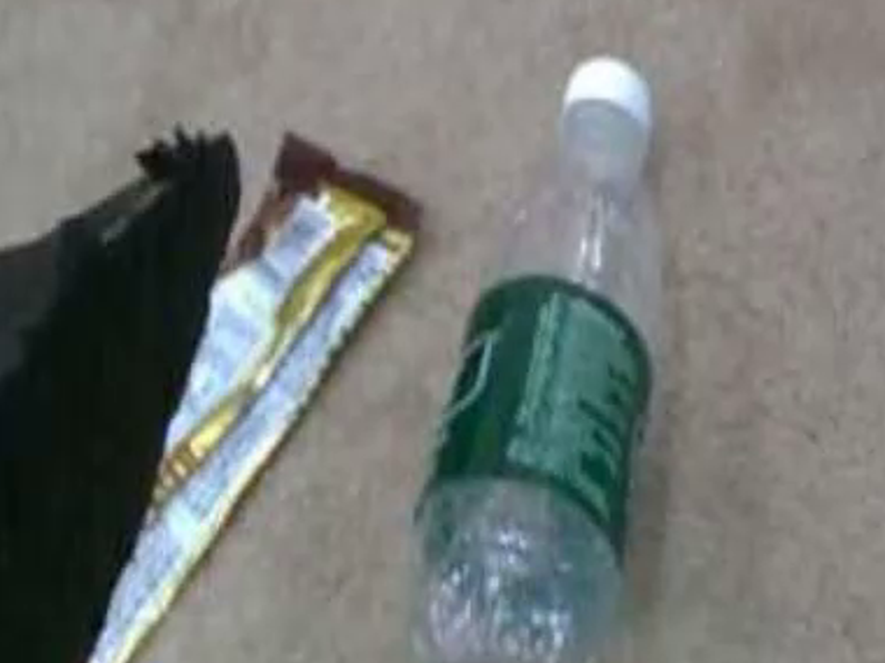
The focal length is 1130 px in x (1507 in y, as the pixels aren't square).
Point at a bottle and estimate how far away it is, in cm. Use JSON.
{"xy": [520, 517], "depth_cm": 29.2}
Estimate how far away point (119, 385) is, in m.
0.095
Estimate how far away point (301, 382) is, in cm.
40.0
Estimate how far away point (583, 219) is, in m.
0.359
